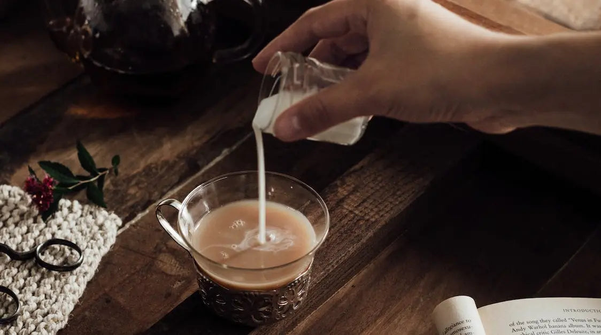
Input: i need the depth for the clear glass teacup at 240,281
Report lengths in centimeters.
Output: roughly 58.6 centimeters
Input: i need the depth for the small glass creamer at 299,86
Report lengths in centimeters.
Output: roughly 58.0 centimeters
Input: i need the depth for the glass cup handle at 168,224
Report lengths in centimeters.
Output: roughly 61.8 centimeters
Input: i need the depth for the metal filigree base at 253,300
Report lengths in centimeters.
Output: roughly 60.0 centimeters
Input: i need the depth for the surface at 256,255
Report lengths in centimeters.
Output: roughly 60.3 centimeters
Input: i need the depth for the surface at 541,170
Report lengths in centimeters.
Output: roughly 76.7 centimeters
